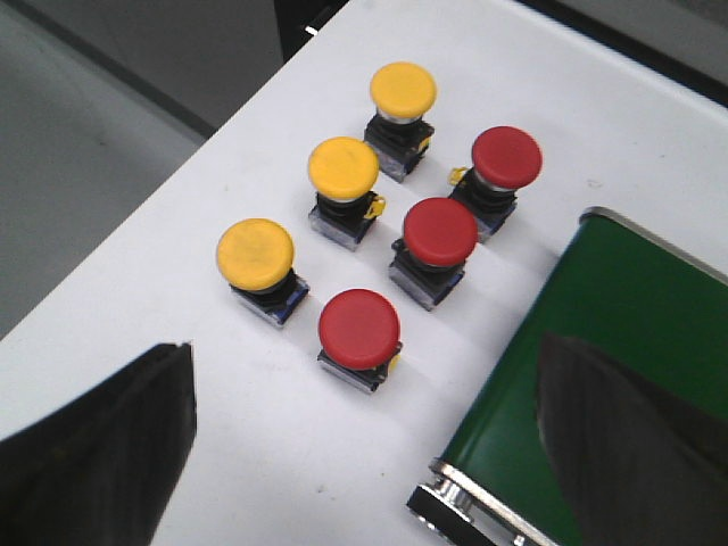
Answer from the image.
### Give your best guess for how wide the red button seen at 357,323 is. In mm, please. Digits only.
37

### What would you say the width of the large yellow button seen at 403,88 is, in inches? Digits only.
1.5

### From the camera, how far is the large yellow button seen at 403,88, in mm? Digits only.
315

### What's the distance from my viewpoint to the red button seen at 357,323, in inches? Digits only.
10.2

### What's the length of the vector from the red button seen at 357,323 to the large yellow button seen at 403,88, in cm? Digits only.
14.0

